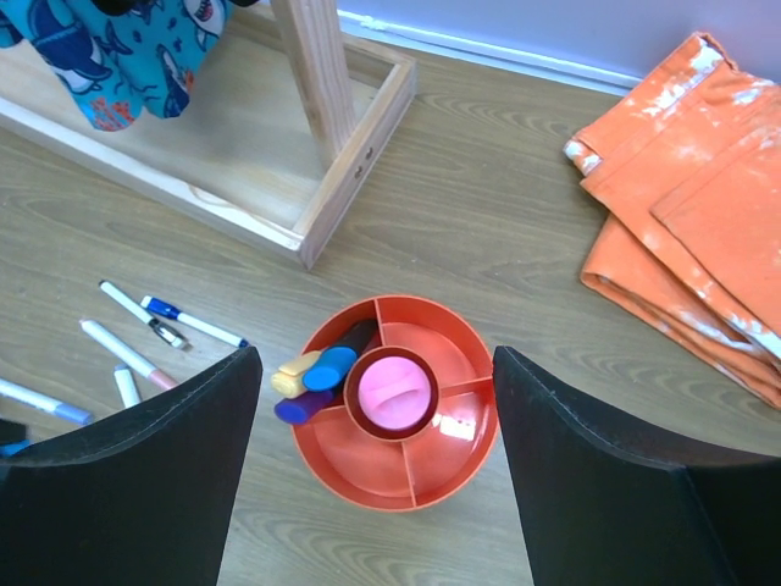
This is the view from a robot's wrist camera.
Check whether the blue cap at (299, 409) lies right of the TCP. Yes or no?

no

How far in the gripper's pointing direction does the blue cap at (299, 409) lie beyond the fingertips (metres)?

0.062 meters

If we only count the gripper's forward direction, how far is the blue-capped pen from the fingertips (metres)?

0.205 meters

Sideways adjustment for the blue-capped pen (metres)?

0.220 meters left

